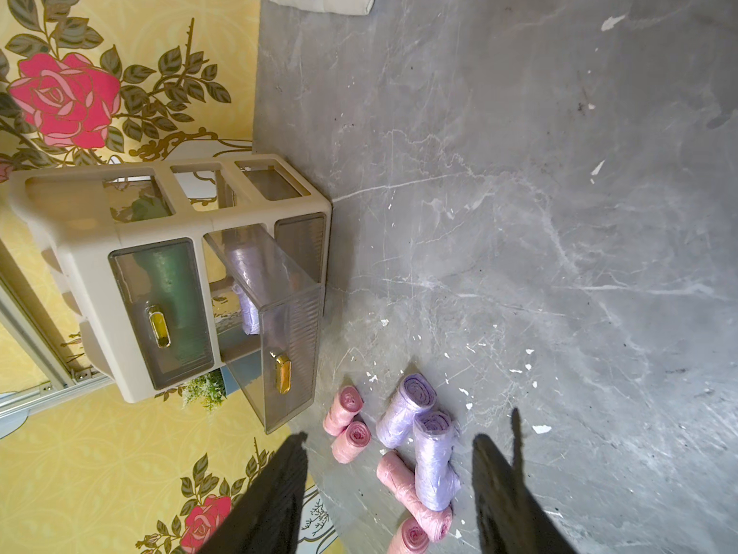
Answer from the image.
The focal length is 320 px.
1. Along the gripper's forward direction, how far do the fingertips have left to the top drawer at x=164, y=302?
approximately 22.2 cm
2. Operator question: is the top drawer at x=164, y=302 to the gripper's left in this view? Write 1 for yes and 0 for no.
1
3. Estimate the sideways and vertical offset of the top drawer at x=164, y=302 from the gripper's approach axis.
left: 22.8 cm, down: 9.4 cm
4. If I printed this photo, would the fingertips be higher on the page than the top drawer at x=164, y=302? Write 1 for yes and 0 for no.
0
